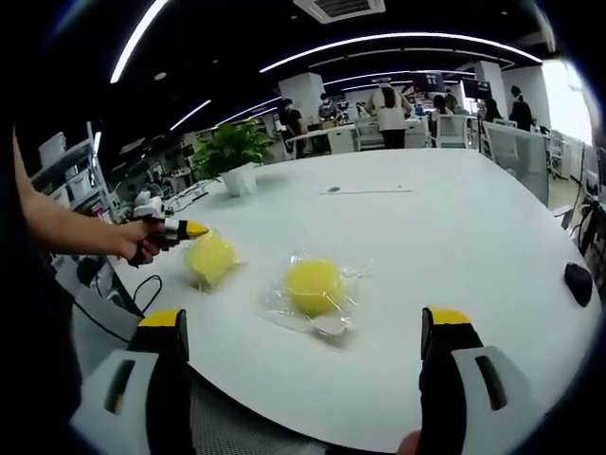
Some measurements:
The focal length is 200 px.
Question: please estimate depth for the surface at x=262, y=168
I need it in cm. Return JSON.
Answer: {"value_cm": 131.8}

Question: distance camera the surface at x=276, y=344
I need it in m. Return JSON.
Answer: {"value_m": 0.228}

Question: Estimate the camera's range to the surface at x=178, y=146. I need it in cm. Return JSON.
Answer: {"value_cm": 510.9}

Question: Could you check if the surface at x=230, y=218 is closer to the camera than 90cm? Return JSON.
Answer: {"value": true}

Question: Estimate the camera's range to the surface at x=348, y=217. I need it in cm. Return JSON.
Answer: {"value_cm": 46.6}

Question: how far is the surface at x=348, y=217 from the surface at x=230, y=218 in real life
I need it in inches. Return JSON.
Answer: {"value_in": 16.1}

